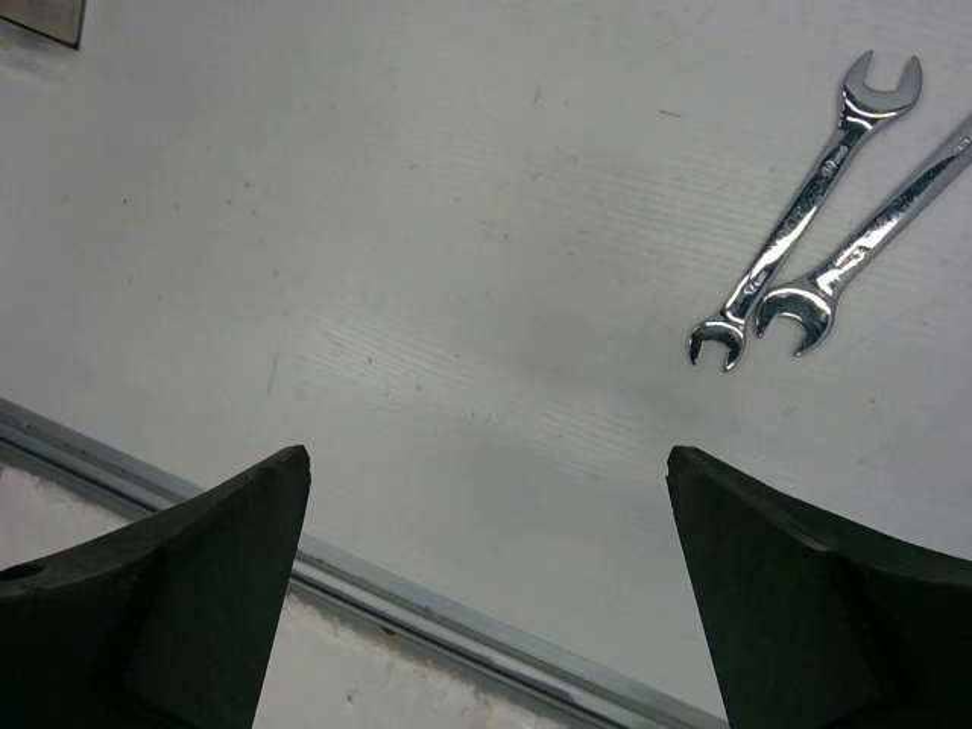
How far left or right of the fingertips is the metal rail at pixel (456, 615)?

left 1.8 cm

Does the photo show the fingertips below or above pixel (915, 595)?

above

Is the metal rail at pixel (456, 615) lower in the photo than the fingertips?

yes

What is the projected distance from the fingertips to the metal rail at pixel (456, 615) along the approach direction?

3.7 cm

